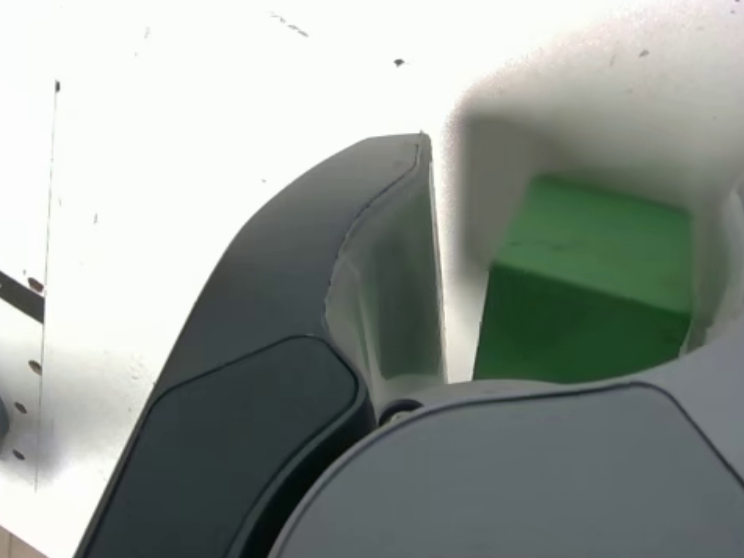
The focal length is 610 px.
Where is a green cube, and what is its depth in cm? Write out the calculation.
Pixel: (591, 281)
Endpoints: (490, 273), (691, 307)
Apparent size = sqrt((691 - 490)^2 + (307 - 273)^2) = 204 px
Actual size ≈ 3.8 cm
Distance from the camera = focal length * actual size / apparent size = 610 * 3.8 / 204 = 11.4 cm
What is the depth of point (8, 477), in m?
0.392
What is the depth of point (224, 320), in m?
0.078
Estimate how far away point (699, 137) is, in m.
0.138
